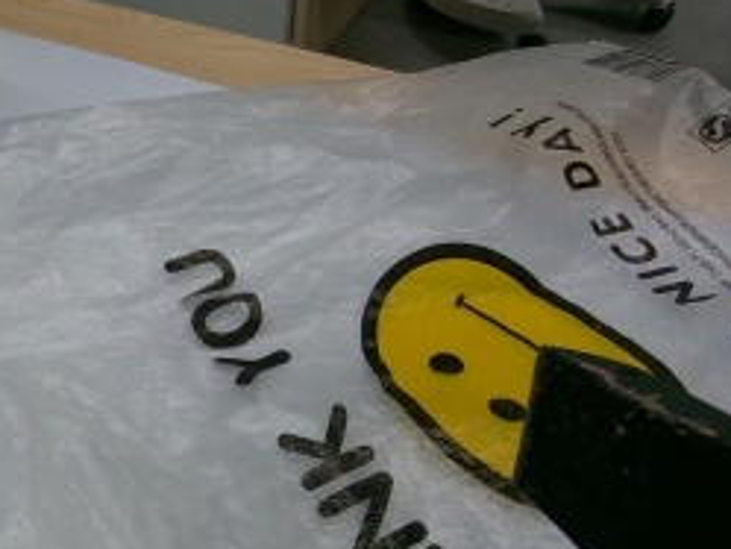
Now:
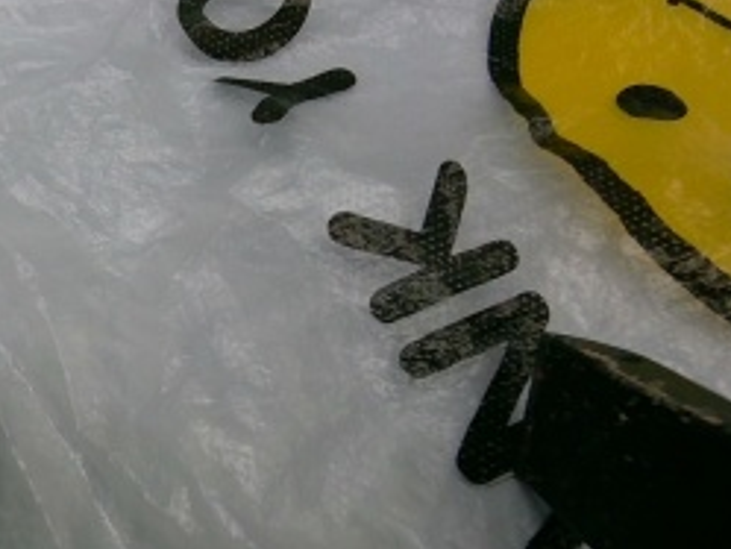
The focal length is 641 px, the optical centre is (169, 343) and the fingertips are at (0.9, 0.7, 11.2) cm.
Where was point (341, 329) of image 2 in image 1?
[287, 494]
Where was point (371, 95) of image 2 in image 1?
[299, 365]
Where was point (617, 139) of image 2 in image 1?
[426, 386]
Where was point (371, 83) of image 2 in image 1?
[299, 358]
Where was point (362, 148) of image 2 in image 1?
[294, 397]
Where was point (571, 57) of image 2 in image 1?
[404, 338]
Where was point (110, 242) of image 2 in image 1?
[165, 453]
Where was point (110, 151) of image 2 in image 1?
[161, 403]
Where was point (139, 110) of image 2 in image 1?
[175, 380]
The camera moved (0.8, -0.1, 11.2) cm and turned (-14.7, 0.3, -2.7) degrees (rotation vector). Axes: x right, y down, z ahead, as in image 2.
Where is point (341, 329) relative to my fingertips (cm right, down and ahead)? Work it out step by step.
In image 1: (287, 494)
Lens distortion: small
With the camera's turn undone = (287, 494) rotated by (14.7, -0.3, 2.7) degrees = (277, 332)
Parallax in x = 277 - 341 = -64 px
Pixels from centre = 277 - 169 = 108 px
Depth = (focal length * move right - pixels from centre * move ahead) / parallax = (641 * 0.8 - 108 * 11.2) / (-64) = (512.8 - 1209.6) / (-64) = -696.8 / (-64) = 10.9 cm
Right of the camera = (x - centre x) * depth / focal length = (341 - 169) * 10.9 / 641 = 2.9 cm
Down from the camera = (y - centre y) * depth / focal length = (329 - 343) * 10.9 / 641 = -0.2 cm
Offset = (right, down, depth) - fingertips = (2.9, -0.2, 10.9) - (0.9, 0.7, 11.2) = (2.0, -0.9, -0.3) cm
Is that point where the fingertips would close? maybe
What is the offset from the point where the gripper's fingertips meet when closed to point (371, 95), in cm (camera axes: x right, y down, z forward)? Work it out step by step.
In image 1: (299, 365)
Lens distortion: small
With the camera's turn undone = (299, 365) rotated by (14.7, -0.3, 2.7) degrees = (301, 205)
Parallax in y = 205 - 95 = 110 px
Pixels from centre = 205 - 343 = -138 px
Depth = (focal length * move down - pixels from centre * move ahead) / parallax = (641 * (-0.1) - (-138) * 11.2) / 110 = (-64.1 - (-1545.6)) / 110 = 1481.5 / 110 = 13.5 cm
Right of the camera = (x - centre x) * depth / focal length = (371 - 169) * 13.5 / 641 = 4.3 cm
Down from the camera = (y - centre y) * depth / focal length = (95 - 343) * 13.5 / 641 = -5.2 cm
Offset = (right, down, depth) - fingertips = (4.3, -5.2, 13.5) - (0.9, 0.7, 11.2) = (3.4, -5.9, 2.3) cm
Is that point where the fingertips would close? no
